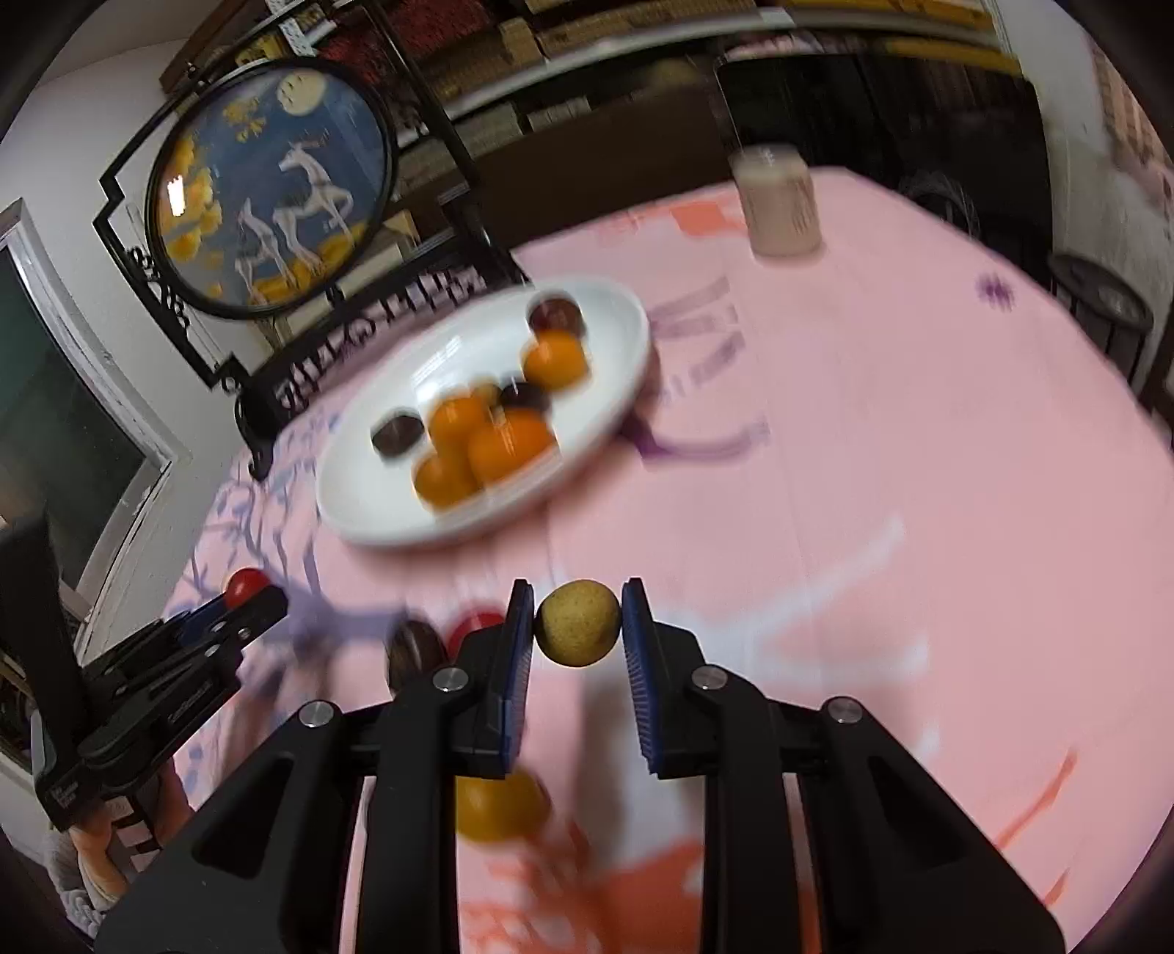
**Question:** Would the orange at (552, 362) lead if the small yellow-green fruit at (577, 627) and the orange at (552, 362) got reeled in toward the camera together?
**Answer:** No

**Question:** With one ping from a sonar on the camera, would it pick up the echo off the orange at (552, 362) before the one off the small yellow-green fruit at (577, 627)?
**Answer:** No

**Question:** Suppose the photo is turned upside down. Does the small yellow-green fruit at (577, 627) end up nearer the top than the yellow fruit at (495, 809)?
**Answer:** No

